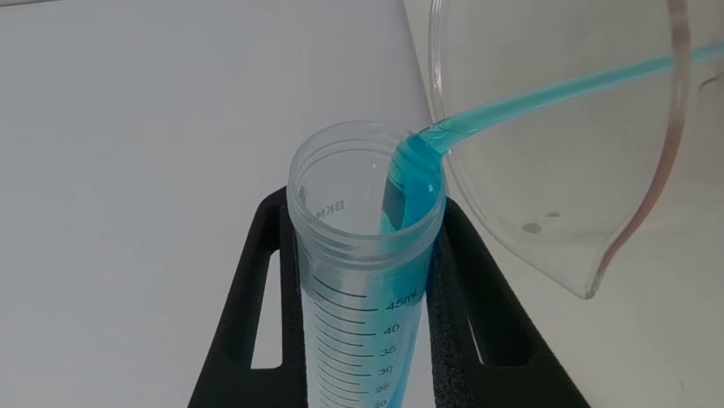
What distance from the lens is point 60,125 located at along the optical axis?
0.328 metres

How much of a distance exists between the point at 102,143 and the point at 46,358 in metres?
0.142

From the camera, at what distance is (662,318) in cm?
24.5

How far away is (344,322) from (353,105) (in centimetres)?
28.3

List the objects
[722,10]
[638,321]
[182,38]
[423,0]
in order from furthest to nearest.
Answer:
[423,0] > [182,38] > [638,321] > [722,10]

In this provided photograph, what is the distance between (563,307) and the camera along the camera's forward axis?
12.45 inches

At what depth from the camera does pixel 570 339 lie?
12.38 inches

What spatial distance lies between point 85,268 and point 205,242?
3.05 inches

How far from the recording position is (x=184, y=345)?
33.0 centimetres

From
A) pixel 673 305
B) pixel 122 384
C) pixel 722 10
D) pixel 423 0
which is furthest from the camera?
pixel 423 0

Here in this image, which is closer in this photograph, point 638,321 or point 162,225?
point 638,321

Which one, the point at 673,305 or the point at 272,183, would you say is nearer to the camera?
the point at 673,305

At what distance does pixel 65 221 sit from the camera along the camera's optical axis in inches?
12.63

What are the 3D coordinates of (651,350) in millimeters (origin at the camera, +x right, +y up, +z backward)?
(136, -70, -255)

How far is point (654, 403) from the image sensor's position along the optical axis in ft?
0.848

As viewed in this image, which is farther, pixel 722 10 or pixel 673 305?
pixel 673 305

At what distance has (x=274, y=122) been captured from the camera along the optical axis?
36.4 cm

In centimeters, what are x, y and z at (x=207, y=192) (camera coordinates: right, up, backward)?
(-10.5, 0.8, -34.6)

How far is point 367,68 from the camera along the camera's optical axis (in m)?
0.390

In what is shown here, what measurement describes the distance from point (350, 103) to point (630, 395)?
0.249m

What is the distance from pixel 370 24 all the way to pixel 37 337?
0.313 m

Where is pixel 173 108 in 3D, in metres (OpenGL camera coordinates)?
(-0.128, 0.065, -0.347)

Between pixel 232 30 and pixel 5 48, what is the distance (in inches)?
5.85
